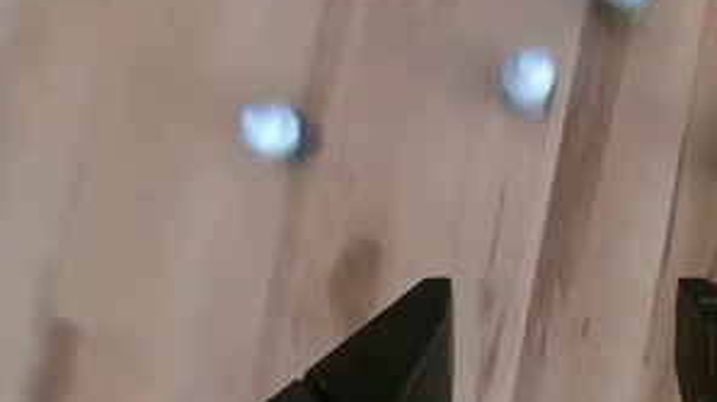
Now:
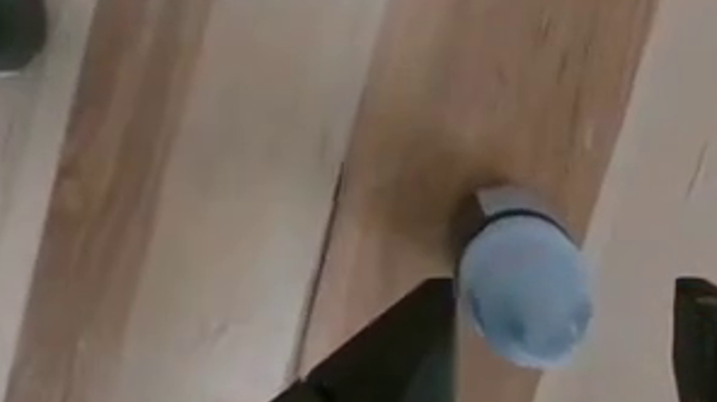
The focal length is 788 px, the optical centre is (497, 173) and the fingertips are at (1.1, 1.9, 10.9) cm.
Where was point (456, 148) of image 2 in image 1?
out of view
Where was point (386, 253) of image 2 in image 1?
[705, 185]
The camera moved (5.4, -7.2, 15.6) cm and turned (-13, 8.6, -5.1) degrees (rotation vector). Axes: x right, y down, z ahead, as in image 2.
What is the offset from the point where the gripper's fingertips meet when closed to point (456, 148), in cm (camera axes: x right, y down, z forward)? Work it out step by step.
Same point in image 1: out of view, so can't triangulate
Depth ≈ 13.4 cm
Right of the camera = (x - centre x) * depth / focal length = (456 - 497) * 13.4 / 788 = -0.7 cm
Down from the camera = (y - centre y) * depth / focal length = (148 - 173) * 13.4 / 788 = -0.4 cm
Offset = (right, down, depth) - fingertips = (-0.7, -0.4, 13.4) - (1.1, 1.9, 10.9) = (-1.8, -2.3, 2.5) cm
Would the fingertips close on that exact spot? no
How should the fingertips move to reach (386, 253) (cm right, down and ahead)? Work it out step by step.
Same point in image 1: (705, 185)
Lens distortion: small
Without the rotation = (705, 185) rotated by (13, -8.6, 5.1) degrees = (591, 19)
Parallax in y = 19 - 253 = -234 px
Pixels from centre = 19 - 173 = -154 px
Depth = (focal length * move down - pixels from centre * move ahead) / parallax = (788 * (-7.2) - (-154) * 15.6) / (-234) = (-5673.6 - (-2402.4)) / (-234) = -3271.2 / (-234) = 14.0 cm
Right of the camera = (x - centre x) * depth / focal length = (386 - 497) * 14.0 / 788 = -2.0 cm
Down from the camera = (y - centre y) * depth / focal length = (253 - 173) * 14.0 / 788 = 1.4 cm
Offset = (right, down, depth) - fingertips = (-2.0, 1.4, 14.0) - (1.1, 1.9, 10.9) = (-3.1, -0.5, 3.1) cm
Would the fingertips close on that exact spot? no
